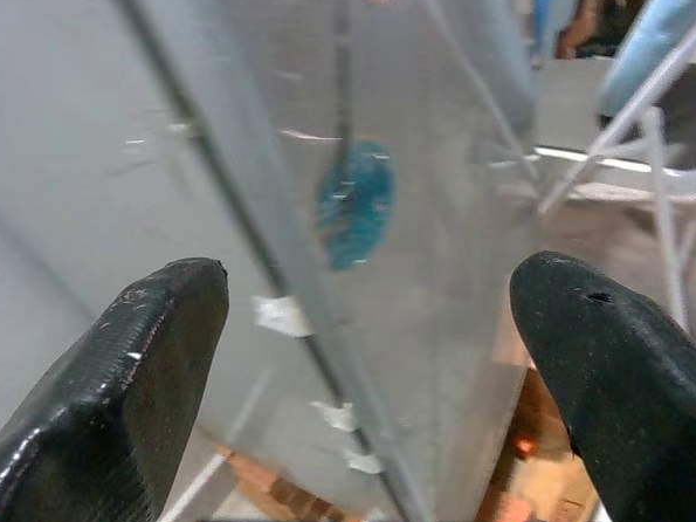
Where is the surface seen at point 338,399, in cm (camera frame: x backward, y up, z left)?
(-37.9, -11.0, 0.7)

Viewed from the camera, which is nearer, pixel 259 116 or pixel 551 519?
pixel 259 116

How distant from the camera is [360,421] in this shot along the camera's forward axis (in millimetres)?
395

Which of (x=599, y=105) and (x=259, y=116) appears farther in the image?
(x=599, y=105)

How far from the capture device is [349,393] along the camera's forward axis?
0.365 m

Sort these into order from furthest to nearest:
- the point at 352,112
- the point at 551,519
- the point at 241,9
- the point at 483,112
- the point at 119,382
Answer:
1. the point at 551,519
2. the point at 483,112
3. the point at 352,112
4. the point at 241,9
5. the point at 119,382

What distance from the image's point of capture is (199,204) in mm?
277

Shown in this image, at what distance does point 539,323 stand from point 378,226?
0.216m

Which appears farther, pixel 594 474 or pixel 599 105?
pixel 599 105

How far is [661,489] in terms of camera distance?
0.061 m

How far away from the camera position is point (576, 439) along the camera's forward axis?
7.9 cm

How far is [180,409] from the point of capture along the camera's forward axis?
0.076 m

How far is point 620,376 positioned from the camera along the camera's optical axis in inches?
2.67

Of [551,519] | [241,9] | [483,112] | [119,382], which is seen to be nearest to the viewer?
[119,382]

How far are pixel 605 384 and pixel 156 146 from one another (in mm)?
251

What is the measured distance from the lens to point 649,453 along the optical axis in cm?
6.2

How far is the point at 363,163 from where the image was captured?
28.0 centimetres

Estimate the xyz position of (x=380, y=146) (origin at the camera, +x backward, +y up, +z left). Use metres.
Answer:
(-0.291, 0.070, -0.020)

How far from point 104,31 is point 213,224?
0.367ft

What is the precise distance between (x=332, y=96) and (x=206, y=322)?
0.188 meters

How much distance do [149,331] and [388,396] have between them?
32.3cm

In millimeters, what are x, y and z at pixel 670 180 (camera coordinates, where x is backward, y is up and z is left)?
(-708, 120, -484)

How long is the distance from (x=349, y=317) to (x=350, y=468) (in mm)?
272
